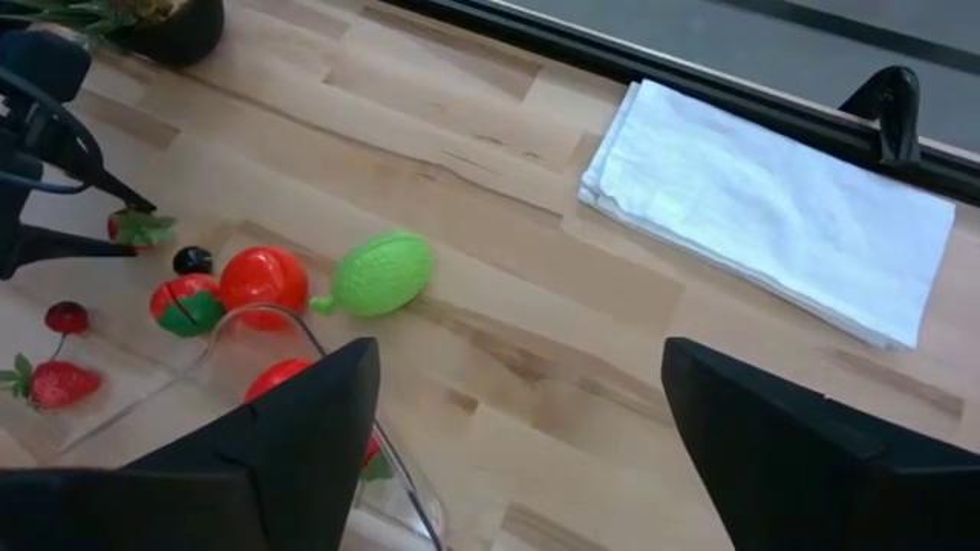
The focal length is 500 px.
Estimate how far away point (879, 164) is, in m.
0.352
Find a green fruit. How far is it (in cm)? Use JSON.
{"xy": [375, 273], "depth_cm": 31.2}
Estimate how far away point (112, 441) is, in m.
0.329
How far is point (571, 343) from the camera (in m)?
0.335
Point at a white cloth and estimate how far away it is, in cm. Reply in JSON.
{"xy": [781, 207], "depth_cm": 35.0}
